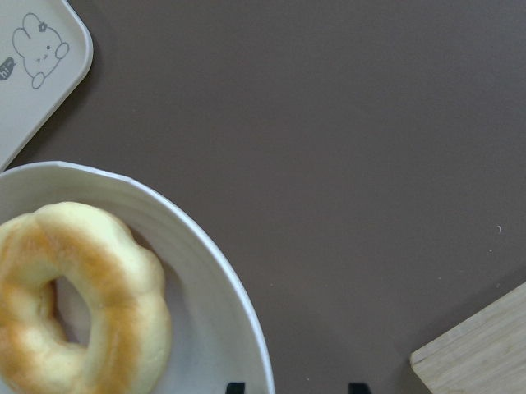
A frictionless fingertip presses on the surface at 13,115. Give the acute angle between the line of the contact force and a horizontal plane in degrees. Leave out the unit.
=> 90
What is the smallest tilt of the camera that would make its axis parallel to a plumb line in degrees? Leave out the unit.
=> 19
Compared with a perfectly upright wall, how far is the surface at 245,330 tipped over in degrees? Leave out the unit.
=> 67
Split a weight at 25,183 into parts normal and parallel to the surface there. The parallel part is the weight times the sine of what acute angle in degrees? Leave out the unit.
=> 37
